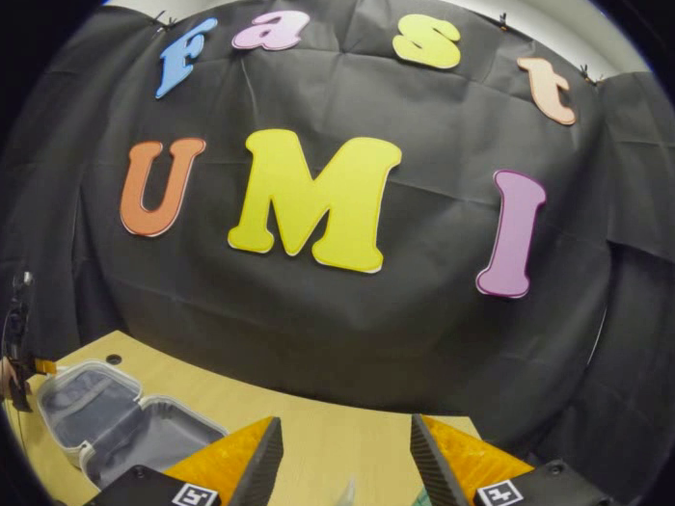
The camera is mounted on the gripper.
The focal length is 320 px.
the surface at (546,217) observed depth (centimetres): 64.0
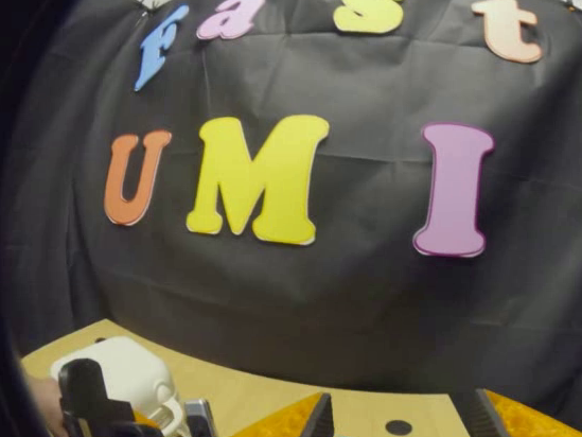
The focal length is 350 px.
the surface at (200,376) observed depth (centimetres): 77.4
